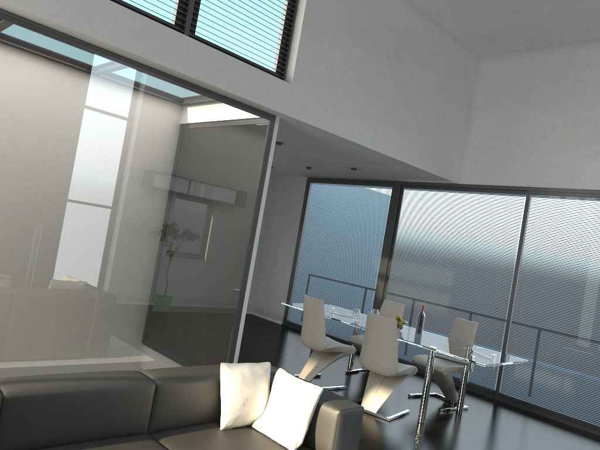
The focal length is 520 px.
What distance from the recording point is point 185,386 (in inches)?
116

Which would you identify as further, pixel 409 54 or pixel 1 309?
pixel 409 54

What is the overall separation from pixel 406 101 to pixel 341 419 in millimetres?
4375

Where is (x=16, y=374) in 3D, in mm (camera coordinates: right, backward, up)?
(-1993, -3655, -1049)

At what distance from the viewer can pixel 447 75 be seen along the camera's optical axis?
683cm

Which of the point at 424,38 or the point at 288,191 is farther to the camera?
the point at 288,191

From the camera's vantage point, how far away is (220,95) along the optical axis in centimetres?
460

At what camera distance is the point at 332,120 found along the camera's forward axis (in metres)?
5.40

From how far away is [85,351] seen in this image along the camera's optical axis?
398 centimetres

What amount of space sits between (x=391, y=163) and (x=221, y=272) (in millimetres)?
2883

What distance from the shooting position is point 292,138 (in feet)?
19.9

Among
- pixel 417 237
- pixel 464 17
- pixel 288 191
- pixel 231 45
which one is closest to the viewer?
pixel 231 45

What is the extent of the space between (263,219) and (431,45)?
4.70m

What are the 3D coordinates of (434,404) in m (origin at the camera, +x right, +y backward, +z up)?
(1.49, -5.77, -1.99)

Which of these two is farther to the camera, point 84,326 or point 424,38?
point 424,38

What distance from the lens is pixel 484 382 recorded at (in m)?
6.61

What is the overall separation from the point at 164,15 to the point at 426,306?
513cm

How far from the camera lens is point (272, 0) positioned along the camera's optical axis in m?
4.92

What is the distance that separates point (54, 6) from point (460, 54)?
5.25m

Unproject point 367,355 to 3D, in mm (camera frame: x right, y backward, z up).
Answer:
(666, -5116, -1283)

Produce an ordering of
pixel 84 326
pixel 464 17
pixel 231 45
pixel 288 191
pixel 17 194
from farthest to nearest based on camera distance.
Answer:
pixel 288 191 > pixel 464 17 > pixel 231 45 > pixel 84 326 > pixel 17 194

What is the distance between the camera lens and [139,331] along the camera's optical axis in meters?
4.28

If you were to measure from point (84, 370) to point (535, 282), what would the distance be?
5.12 meters
